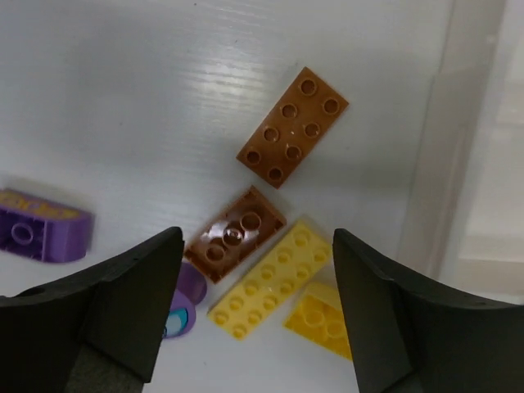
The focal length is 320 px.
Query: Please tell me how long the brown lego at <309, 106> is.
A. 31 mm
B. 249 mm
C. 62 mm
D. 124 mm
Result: C
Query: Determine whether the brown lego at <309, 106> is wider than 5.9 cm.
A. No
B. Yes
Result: A
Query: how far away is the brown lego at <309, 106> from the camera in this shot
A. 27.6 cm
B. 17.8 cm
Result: B
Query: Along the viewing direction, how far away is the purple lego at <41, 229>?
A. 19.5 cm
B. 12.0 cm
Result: A
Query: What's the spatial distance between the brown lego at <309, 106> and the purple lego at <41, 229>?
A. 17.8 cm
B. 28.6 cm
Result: A
